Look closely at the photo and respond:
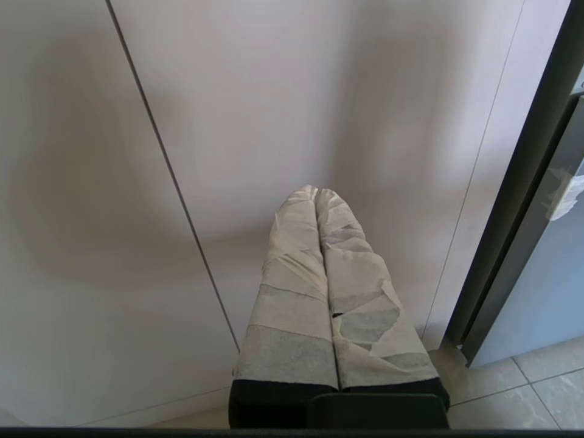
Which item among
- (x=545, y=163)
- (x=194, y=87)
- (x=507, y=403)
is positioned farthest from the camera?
(x=507, y=403)

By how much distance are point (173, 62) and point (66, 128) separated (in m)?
0.134

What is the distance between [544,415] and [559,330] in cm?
21.4

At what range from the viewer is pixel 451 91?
20.40 inches

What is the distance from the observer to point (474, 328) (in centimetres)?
95.8

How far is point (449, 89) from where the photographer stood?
0.516 meters

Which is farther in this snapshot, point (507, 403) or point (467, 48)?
point (507, 403)

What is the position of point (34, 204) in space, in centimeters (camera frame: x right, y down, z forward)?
(-30.4, -1.7, 45.8)

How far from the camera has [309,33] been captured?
419 mm

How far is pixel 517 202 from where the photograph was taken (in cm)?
69.4

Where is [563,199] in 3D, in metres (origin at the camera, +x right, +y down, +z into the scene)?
(0.413, -0.030, 0.608)

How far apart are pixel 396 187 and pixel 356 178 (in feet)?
0.255

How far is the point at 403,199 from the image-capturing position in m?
0.633

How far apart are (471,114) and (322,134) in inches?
8.58

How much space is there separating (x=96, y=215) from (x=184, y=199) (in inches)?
4.38

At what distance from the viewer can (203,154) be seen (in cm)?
47.8

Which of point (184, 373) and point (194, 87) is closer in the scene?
point (194, 87)

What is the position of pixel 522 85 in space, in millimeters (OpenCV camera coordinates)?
(314, -182, 546)

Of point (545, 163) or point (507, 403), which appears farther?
point (507, 403)

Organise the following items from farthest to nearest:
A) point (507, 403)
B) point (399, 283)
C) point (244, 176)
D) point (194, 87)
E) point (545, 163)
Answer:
point (507, 403) > point (399, 283) > point (545, 163) > point (244, 176) > point (194, 87)

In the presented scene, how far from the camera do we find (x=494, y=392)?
1.022 m

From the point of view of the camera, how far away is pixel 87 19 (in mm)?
350

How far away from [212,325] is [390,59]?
1.747ft
